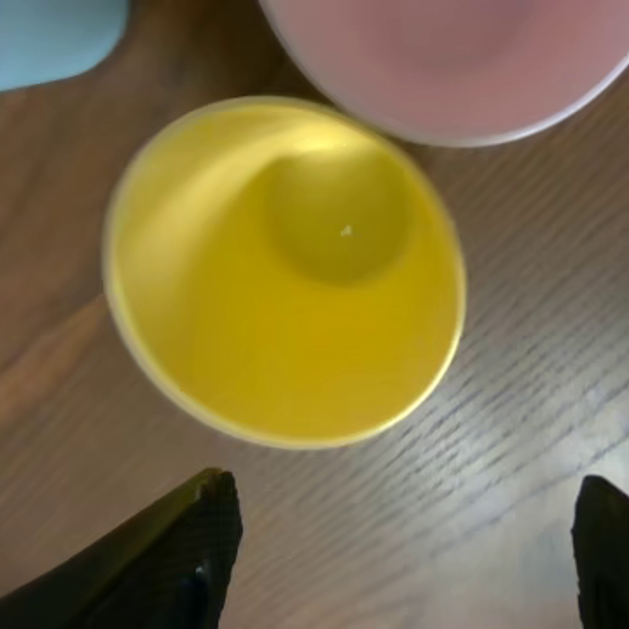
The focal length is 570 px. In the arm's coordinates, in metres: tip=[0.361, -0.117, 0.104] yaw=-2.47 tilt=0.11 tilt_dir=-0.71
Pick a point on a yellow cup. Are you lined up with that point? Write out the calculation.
Yellow cup: pixel (285, 273)
Spot straight below the gripper: (406, 305)
Offset right in the image: about -0.041 m
Offset up in the image: about 0.015 m
Image right, in the arm's axes = (cos(yaw), sin(yaw)) = (cos(-2.47), sin(-2.47)) = (-0.783, -0.622)
Image up, in the arm's axes = (-sin(yaw), cos(yaw)) = (0.622, -0.783)
Move = offset right * image right + offset up * image up = -0.041 * (-0.783, -0.622) + 0.015 * (0.622, -0.783) = (0.041, 0.014) m
New position = tip + move = (0.361, -0.117) + (0.041, 0.014) = (0.402, -0.103) m
Distance to move = sqrt(0.041^2 + 0.014^2) = 0.043 m
Lined up (within 0.02 m)? 0.043 >= 0.02, so no
